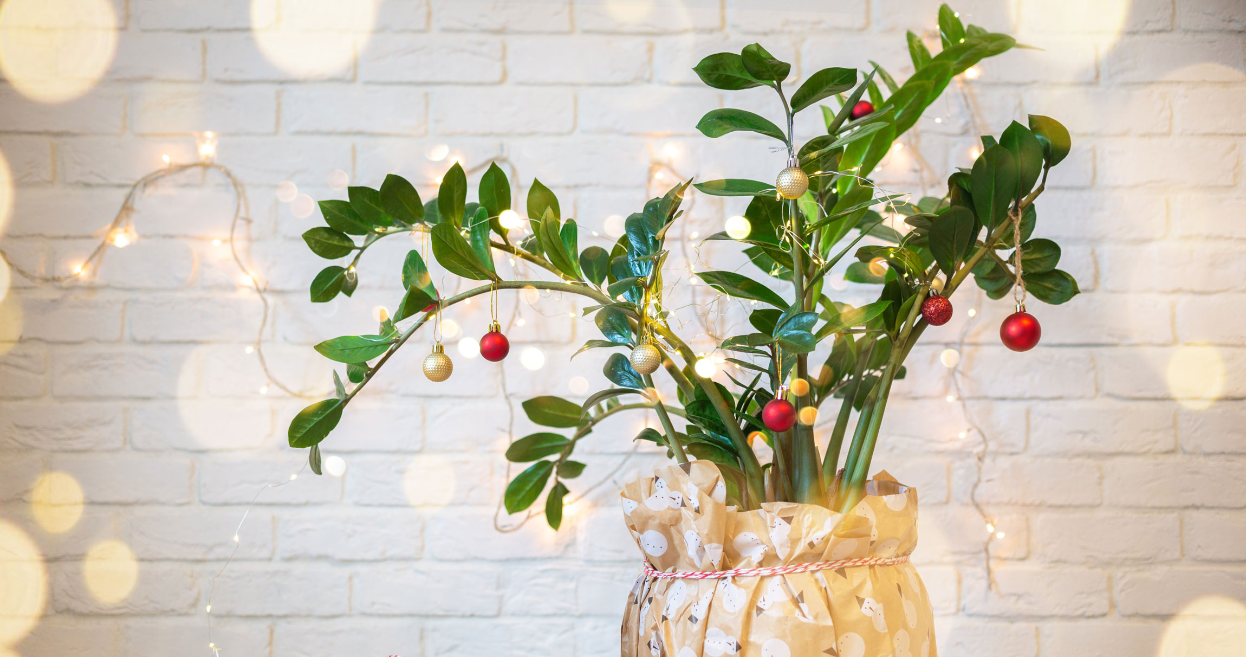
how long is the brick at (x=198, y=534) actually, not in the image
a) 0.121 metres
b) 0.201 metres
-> b
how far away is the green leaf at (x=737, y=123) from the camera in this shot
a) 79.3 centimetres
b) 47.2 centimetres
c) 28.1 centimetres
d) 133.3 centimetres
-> a
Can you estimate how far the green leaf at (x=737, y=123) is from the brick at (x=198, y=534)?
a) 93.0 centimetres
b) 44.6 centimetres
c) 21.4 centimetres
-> a
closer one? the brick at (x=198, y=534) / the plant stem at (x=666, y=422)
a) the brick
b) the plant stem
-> b
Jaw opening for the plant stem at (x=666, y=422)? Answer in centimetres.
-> 0.8 centimetres
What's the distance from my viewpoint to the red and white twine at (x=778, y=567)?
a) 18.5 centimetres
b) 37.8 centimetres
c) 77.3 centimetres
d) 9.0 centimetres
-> c
